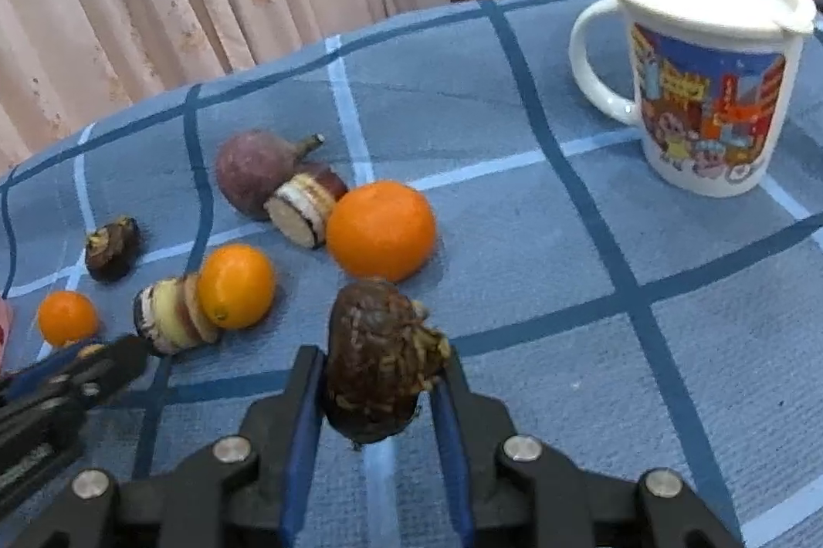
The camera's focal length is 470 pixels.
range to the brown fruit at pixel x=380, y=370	10 cm
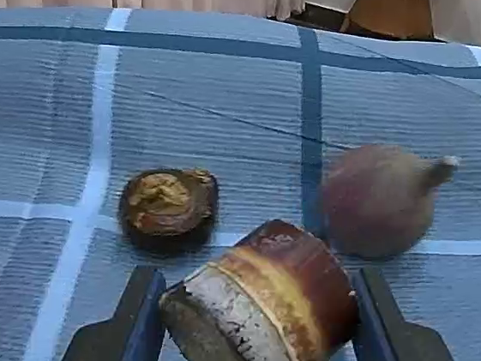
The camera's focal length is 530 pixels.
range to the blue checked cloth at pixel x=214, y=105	26 cm
